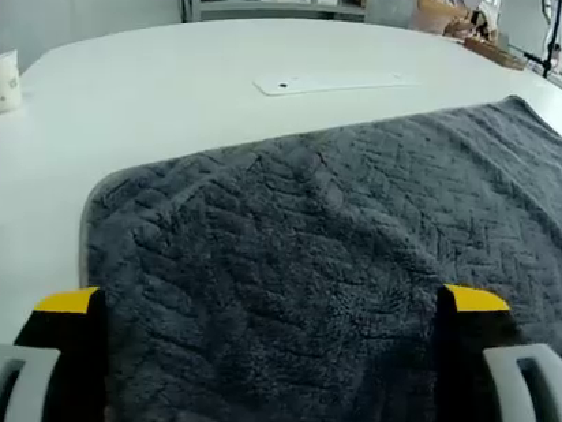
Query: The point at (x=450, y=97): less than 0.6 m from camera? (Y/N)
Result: Y
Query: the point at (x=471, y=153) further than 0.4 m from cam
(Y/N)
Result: N
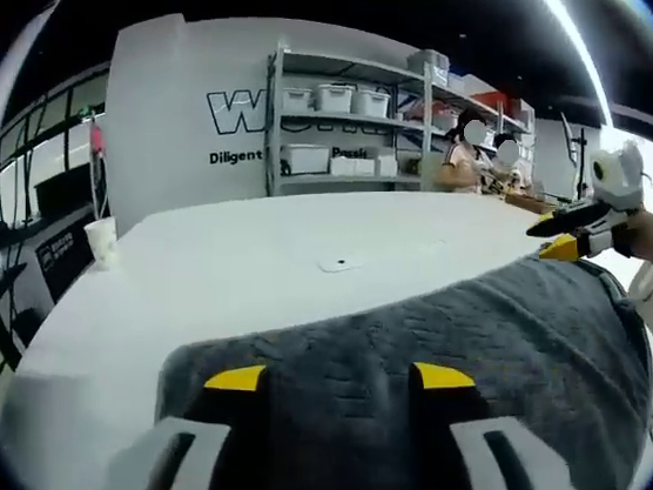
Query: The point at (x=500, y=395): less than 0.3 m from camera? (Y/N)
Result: Y
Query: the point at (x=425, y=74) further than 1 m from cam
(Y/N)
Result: Y
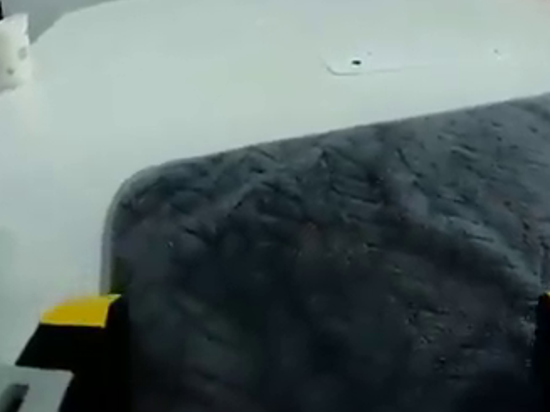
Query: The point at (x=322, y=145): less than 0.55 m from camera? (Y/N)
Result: Y
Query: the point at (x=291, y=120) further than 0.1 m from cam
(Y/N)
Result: Y
